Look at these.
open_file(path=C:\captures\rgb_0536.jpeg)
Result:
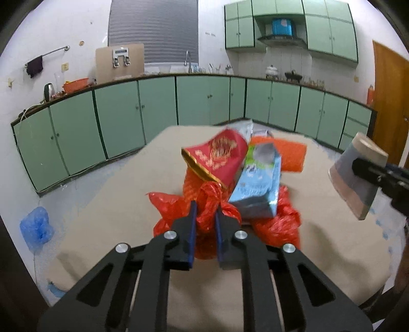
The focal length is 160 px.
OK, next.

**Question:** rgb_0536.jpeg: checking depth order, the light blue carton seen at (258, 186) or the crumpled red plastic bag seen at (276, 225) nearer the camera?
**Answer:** The crumpled red plastic bag.

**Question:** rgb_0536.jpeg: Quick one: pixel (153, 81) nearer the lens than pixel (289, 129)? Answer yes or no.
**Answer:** Yes.

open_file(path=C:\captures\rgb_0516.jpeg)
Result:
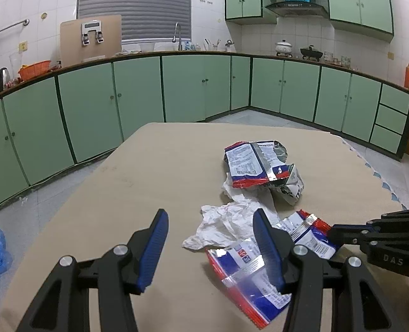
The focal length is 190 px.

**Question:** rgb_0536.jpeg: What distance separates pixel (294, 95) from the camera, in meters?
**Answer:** 1.81 m.

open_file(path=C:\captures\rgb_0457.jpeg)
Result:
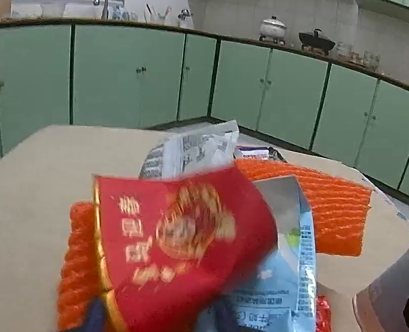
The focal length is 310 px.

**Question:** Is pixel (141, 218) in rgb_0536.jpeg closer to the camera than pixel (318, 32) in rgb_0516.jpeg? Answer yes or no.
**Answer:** Yes.

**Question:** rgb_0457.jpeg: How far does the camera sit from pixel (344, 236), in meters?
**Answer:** 0.19 m.

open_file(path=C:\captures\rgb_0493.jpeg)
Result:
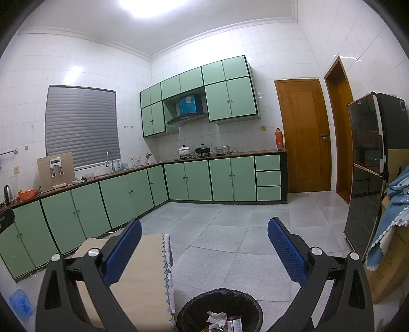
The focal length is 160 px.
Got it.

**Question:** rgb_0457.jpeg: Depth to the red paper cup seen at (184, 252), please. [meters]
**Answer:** 0.13 m.

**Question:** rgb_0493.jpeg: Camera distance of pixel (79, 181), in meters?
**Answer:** 1.53 m.

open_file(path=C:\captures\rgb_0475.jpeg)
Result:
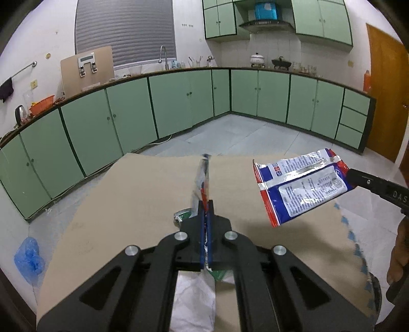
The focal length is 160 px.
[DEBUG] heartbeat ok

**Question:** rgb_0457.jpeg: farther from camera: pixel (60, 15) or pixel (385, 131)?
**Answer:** Pixel (385, 131).

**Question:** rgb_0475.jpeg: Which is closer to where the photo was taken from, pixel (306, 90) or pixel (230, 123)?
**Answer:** Pixel (306, 90).

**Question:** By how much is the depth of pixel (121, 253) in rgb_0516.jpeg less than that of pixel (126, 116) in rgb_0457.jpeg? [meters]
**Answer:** 1.88 m.

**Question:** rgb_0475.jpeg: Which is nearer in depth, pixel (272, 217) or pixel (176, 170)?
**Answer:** Pixel (272, 217).

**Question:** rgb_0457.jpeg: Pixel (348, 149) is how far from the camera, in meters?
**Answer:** 2.12 m.

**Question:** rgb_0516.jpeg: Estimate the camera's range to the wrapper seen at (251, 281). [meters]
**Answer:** 0.14 m.

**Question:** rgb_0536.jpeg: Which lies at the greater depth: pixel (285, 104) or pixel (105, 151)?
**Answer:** Pixel (285, 104).

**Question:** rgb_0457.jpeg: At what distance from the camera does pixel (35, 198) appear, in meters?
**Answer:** 0.29 m.

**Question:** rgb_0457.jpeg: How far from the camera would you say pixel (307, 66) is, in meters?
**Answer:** 2.15 m.

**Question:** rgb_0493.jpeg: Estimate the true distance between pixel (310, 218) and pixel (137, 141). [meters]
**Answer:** 3.28 m.

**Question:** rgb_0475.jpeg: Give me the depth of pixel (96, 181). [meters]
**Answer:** 1.17 m.

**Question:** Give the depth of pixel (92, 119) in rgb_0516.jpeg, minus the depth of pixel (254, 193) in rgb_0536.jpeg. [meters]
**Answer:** 1.07 m.

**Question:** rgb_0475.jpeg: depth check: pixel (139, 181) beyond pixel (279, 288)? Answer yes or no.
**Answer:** Yes.

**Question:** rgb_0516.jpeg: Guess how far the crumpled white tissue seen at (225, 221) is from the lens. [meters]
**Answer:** 0.20 m.

